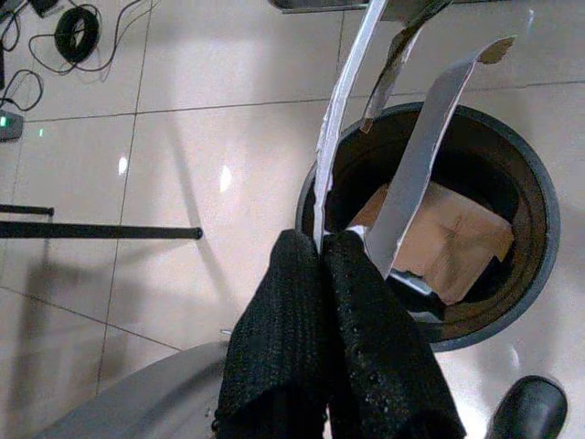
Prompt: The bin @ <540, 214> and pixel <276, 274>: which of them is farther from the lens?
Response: the bin @ <540, 214>

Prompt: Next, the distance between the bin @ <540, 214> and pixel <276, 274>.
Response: 37.9cm

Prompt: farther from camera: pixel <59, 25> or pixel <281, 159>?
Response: pixel <59, 25>

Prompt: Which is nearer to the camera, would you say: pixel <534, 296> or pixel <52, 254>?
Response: pixel <534, 296>

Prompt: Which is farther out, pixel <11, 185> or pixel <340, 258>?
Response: pixel <11, 185>

